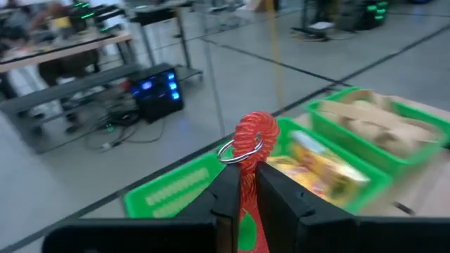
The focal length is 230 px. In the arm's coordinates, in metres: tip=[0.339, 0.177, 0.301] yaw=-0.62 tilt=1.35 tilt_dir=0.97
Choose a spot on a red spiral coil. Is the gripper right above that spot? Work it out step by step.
Red spiral coil: at (253, 140)
Spot straight below the gripper: (247, 168)
Error right in the image: about 0.004 m
Error up in the image: about 0.005 m
Image right, in the arm's axes = (cos(yaw), sin(yaw)) = (cos(-0.62), sin(-0.62)) = (0.814, -0.581)
Image up, in the arm's axes = (-sin(yaw), cos(yaw)) = (0.581, 0.814)
Move = error right * image right + error up * image up = 0.004 * (0.814, -0.581) + 0.005 * (0.581, 0.814) = (0.006, 0.002) m
Goal = tip + move = (0.339, 0.177) + (0.006, 0.002) = (0.345, 0.179) m
Length of the move = sqrt(0.006^2 + 0.002^2) = 0.006 m
Lined up (within 0.02 m)? 0.006 < 0.02, so yes
